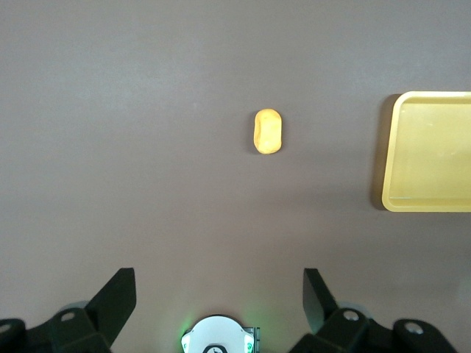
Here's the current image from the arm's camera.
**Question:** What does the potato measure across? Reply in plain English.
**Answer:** The physical width of the potato comes out to 2.3 inches.

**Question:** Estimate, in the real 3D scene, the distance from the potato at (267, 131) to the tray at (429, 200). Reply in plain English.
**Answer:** The actual distance between the potato and the tray is close to 16.4 inches.

